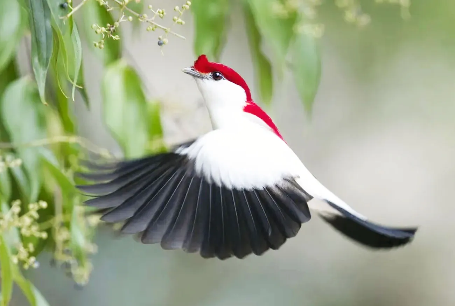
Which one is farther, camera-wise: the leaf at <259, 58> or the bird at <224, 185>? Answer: The leaf.
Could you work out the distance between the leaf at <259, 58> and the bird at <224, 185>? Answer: Approx. 11.5 centimetres.
